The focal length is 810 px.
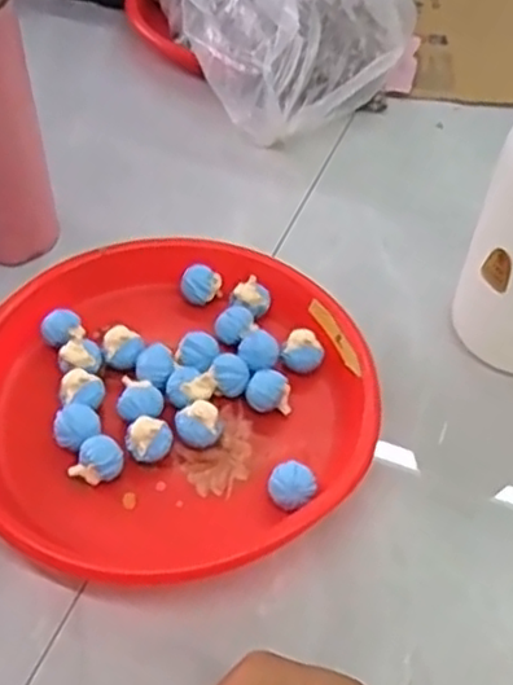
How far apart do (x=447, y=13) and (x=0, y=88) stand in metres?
0.54

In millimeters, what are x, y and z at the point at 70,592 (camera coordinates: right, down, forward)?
(-101, 136, 444)

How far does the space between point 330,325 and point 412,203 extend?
0.17m

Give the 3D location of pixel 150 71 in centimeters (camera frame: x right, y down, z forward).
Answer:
(-10.6, -27.2, 80.6)

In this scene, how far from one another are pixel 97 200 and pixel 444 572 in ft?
1.39

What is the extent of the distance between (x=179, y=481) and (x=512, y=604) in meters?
0.20

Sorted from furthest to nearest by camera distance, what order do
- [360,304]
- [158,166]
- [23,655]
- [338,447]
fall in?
[158,166] > [360,304] > [338,447] > [23,655]

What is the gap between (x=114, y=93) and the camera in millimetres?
784

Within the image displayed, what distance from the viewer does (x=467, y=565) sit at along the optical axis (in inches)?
18.14

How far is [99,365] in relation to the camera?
1.727 feet

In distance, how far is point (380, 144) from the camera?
71.6 centimetres

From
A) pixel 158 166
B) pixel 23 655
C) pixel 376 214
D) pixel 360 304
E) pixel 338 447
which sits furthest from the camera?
pixel 158 166

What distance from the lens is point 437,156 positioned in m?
0.70

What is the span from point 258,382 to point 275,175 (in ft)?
0.81

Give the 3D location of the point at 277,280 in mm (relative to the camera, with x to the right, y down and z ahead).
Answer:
(15, -43, 562)

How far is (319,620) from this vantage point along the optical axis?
443 mm

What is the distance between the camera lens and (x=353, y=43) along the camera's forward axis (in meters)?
0.72

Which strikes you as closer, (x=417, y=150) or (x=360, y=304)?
(x=360, y=304)

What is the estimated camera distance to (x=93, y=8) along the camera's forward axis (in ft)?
2.75

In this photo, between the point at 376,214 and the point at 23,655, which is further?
the point at 376,214

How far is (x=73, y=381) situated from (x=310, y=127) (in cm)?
33.2

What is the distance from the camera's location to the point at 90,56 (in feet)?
2.64

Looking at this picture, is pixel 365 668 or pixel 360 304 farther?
pixel 360 304
